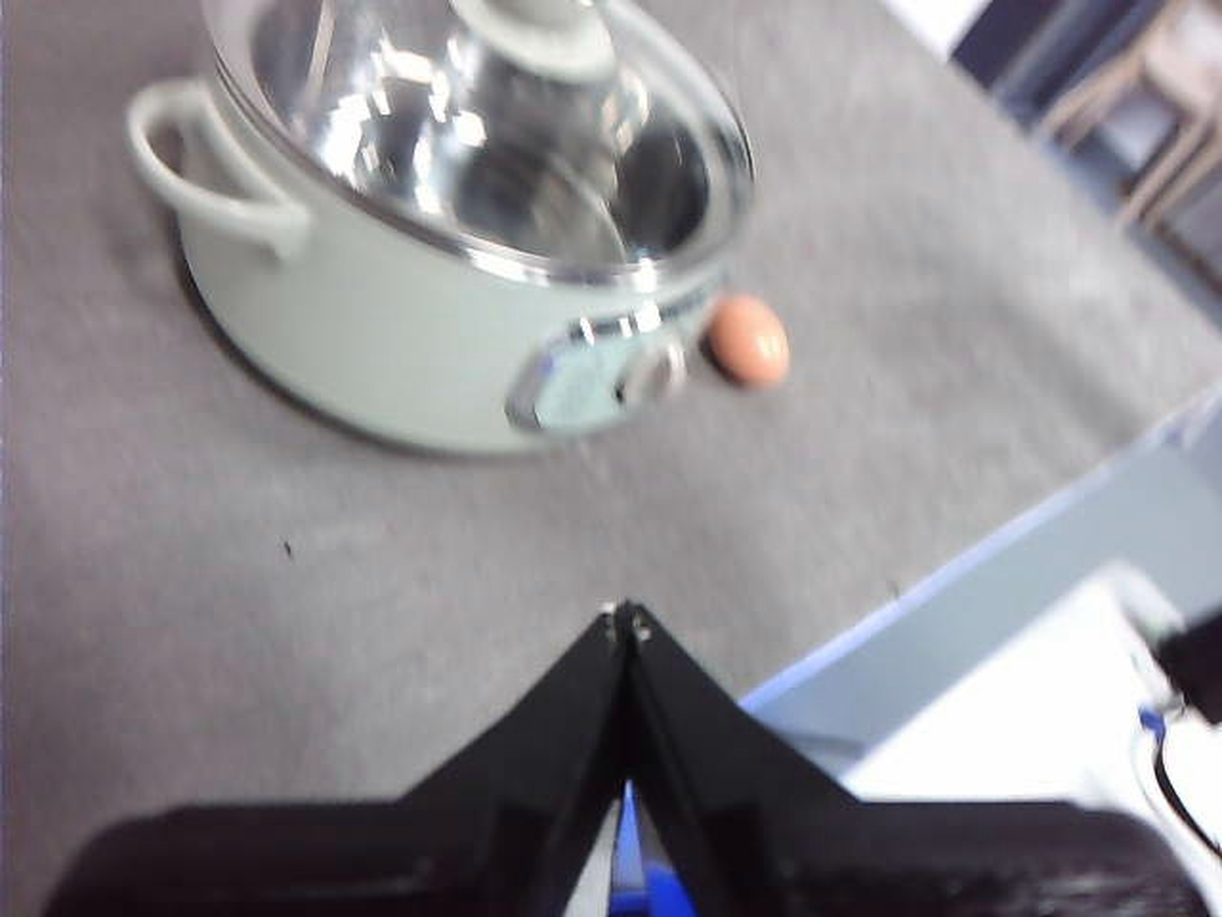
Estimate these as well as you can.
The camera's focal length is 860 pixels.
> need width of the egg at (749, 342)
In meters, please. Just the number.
0.047
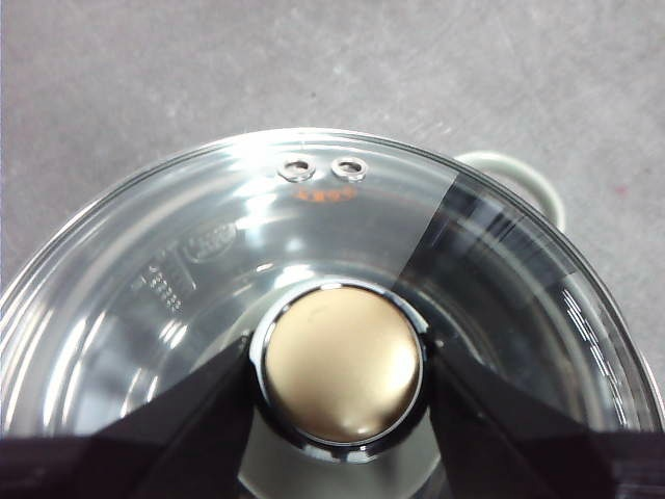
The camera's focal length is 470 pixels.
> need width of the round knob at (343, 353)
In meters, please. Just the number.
0.035
